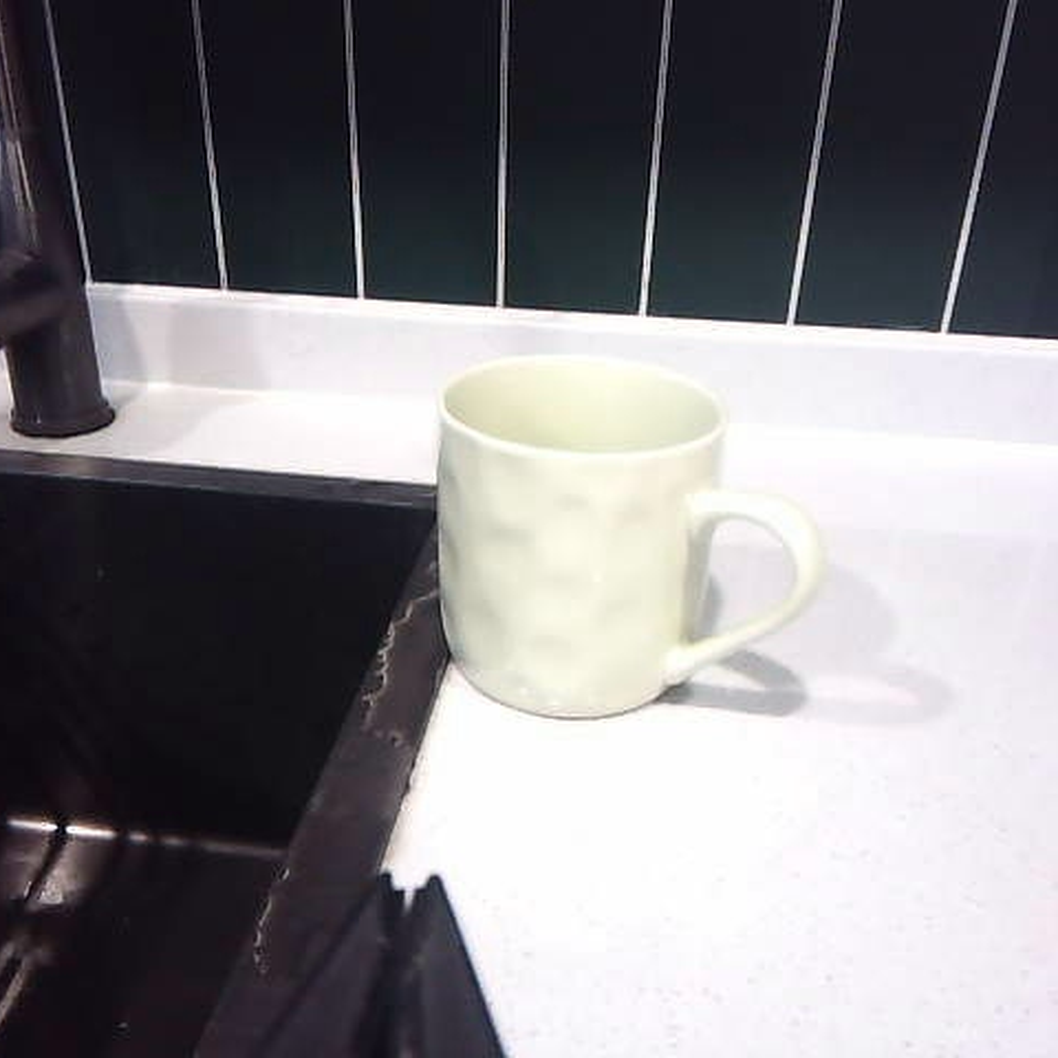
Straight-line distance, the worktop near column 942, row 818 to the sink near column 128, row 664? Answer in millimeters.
371
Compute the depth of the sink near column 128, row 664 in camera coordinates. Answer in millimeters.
488
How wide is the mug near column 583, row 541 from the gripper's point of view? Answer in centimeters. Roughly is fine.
11
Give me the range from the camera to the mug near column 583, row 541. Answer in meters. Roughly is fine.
0.28
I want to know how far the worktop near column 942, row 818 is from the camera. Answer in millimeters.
278
